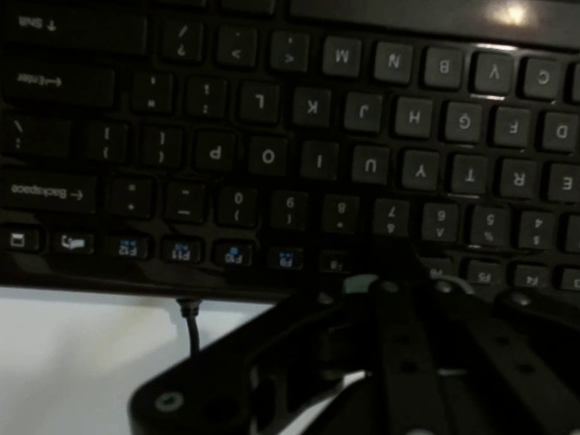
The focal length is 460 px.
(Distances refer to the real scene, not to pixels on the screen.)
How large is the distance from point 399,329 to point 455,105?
0.102 m

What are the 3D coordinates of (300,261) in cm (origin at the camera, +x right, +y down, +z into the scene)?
(0.4, 1.6, 17.3)

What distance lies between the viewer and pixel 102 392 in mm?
199

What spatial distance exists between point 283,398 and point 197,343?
0.089 metres

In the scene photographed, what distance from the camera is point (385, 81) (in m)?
0.168

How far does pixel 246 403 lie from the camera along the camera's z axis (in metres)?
0.088

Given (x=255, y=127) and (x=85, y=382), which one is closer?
(x=255, y=127)

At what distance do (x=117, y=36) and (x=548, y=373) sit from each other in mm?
162

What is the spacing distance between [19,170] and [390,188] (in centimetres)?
13.3

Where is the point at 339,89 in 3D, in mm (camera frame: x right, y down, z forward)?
(18, -47, 169)

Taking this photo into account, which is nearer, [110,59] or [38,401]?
[110,59]

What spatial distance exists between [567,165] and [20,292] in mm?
221

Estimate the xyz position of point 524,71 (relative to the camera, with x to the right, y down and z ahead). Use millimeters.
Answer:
(87, -54, 170)

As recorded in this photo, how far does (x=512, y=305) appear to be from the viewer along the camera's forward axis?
116 millimetres

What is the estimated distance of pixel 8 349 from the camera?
0.639 feet

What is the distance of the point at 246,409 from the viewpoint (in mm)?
87

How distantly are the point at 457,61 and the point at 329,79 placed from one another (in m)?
0.047

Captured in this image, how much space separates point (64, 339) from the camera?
19.5cm

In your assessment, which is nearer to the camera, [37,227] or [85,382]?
[37,227]

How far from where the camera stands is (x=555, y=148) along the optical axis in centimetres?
17.2

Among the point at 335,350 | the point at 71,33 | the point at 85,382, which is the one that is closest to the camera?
the point at 335,350

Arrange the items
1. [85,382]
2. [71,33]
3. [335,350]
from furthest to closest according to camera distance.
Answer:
1. [85,382]
2. [71,33]
3. [335,350]

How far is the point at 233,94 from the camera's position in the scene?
0.553ft
